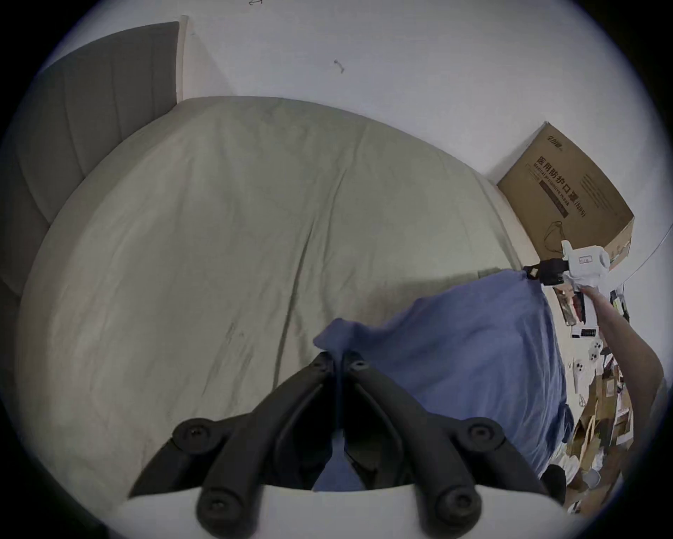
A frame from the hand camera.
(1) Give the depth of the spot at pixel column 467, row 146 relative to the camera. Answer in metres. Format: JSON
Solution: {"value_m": 0.653}
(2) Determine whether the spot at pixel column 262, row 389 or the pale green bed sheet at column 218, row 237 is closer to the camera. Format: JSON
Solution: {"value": "spot at pixel column 262, row 389"}
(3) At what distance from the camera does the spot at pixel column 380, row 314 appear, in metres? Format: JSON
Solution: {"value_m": 0.204}
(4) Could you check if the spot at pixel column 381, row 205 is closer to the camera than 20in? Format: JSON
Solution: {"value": true}
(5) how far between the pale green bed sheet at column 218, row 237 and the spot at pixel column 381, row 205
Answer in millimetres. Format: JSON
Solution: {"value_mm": 237}
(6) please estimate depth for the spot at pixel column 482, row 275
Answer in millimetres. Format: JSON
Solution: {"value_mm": 297}
